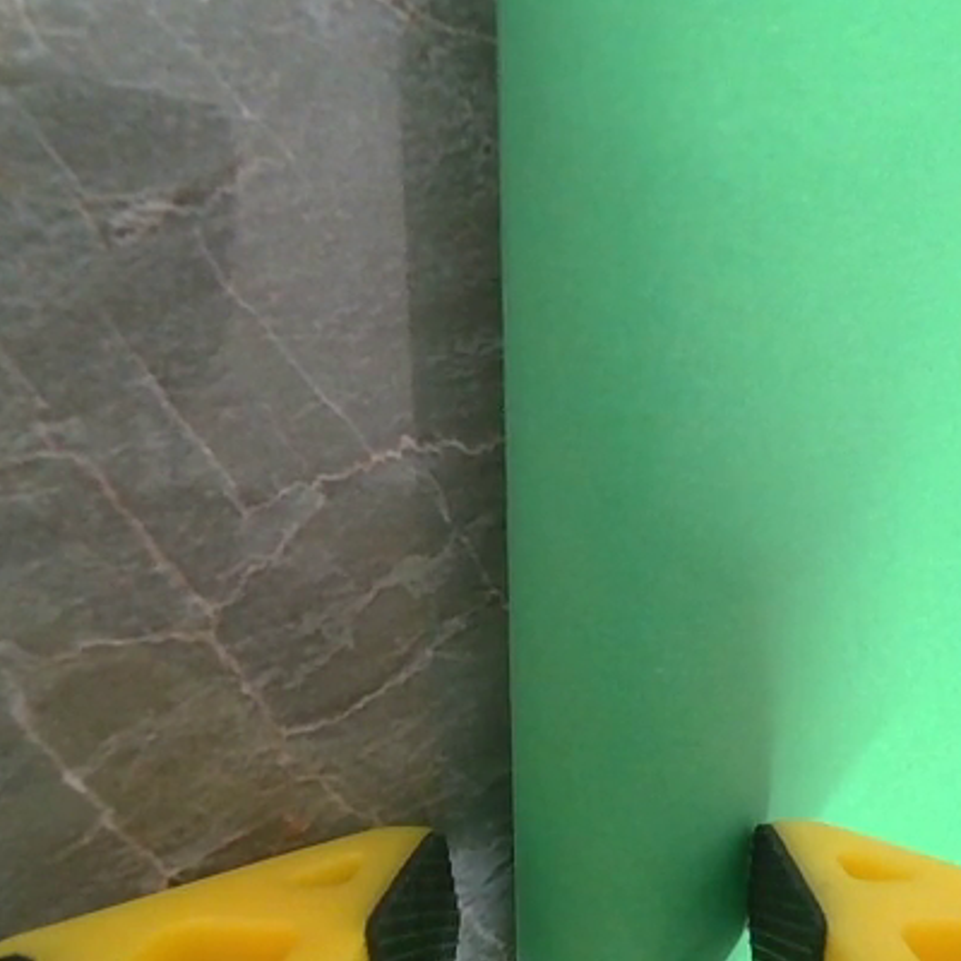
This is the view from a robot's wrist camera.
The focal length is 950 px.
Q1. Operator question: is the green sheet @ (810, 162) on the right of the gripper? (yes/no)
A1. yes

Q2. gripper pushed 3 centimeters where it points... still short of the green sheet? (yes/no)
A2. no

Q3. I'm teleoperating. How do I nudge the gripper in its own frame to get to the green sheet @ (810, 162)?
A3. right by 1.9 centimeters / up by 6.4 centimeters / forward by 2.0 centimeters

